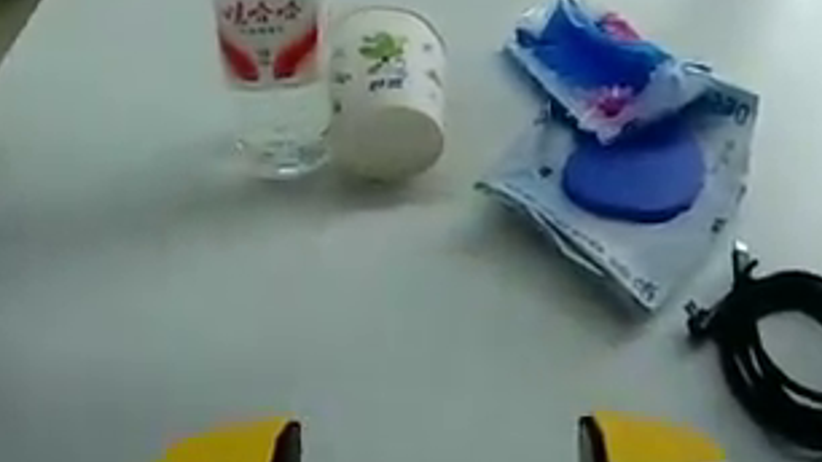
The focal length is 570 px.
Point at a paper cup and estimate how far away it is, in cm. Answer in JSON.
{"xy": [388, 92], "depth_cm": 26.7}
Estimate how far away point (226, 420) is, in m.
0.19
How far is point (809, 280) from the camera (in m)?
0.26
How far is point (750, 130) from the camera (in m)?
0.34
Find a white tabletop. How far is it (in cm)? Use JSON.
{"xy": [452, 342], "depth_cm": 23.0}
